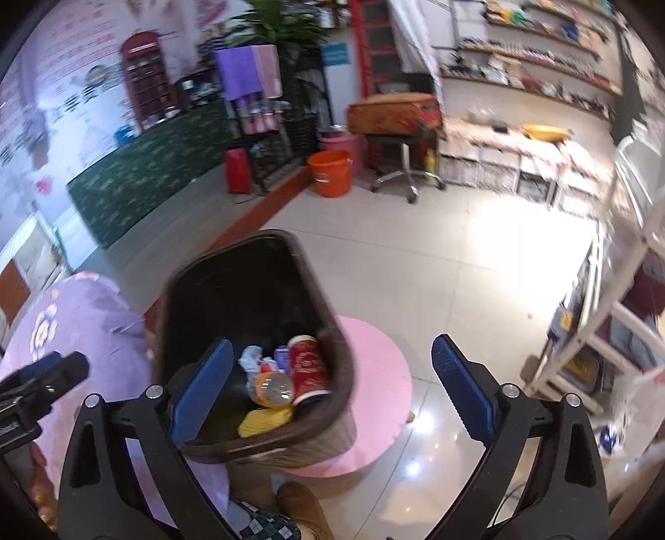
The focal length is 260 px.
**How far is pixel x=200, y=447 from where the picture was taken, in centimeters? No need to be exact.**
15 centimeters or so.

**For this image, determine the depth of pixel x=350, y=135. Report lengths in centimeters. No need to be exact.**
Estimated at 169 centimeters.

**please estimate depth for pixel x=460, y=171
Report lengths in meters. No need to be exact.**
I'd estimate 1.50 meters.

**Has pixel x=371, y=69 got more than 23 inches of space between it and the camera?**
yes

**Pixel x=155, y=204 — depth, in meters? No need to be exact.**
1.96 meters or so.

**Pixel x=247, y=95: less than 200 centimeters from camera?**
yes

